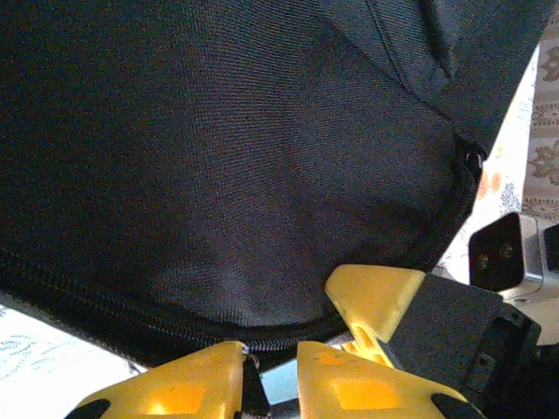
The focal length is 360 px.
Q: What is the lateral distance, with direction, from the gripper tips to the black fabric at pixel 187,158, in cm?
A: left by 3.3
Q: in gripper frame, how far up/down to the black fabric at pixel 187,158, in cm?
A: up by 3.2
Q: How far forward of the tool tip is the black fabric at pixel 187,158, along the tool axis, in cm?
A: 7.5
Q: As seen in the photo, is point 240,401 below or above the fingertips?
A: below
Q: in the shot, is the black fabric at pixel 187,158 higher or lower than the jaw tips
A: higher
